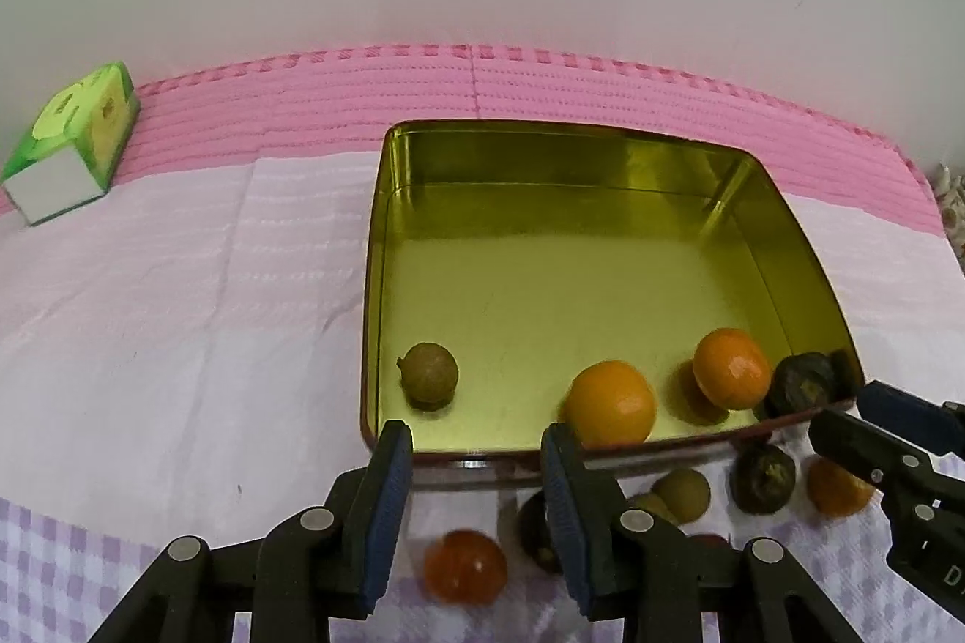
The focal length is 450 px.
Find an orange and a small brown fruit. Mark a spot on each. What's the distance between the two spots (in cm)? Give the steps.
Orange: at (838, 486), depth: about 16.0 cm
Small brown fruit: at (430, 375), depth: about 18.7 cm
Gap in the image plane: about 21.2 cm
Depth gap = 18.7 - 16.0 = 2.7 cm
Distance = sqrt(gap in the image plane^2 + depth gap^2) = sqrt(21.2^2 + 2.7^2) = 21.4 cm
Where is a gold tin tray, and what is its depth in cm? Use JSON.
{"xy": [375, 291], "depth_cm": 18.5}
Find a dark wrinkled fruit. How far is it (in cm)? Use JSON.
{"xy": [805, 384], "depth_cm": 18.5}
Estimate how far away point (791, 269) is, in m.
0.222
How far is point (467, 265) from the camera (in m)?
0.240
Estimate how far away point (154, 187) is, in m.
0.263
